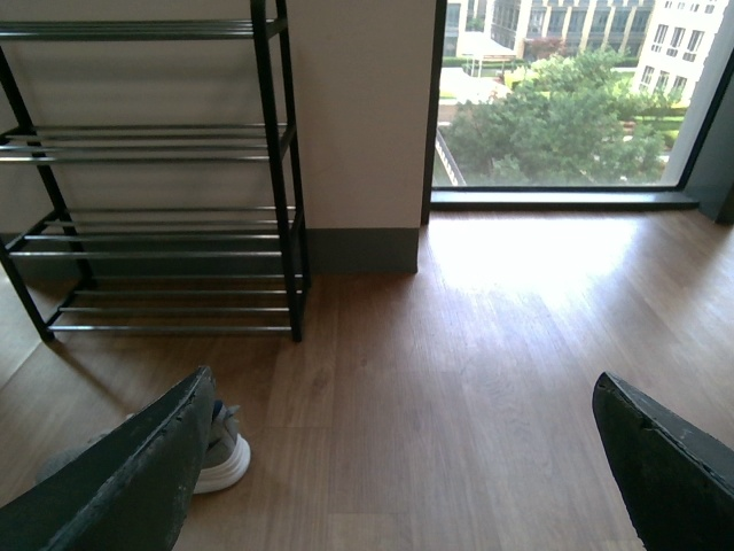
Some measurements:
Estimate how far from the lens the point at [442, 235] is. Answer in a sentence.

The depth of the point at [442, 235] is 49 inches.

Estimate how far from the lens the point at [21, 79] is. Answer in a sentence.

The depth of the point at [21, 79] is 30 inches.

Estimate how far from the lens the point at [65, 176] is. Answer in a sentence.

The depth of the point at [65, 176] is 35 inches.

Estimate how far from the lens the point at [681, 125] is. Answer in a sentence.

The depth of the point at [681, 125] is 56 inches.

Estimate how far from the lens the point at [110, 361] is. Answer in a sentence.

The depth of the point at [110, 361] is 32 inches.

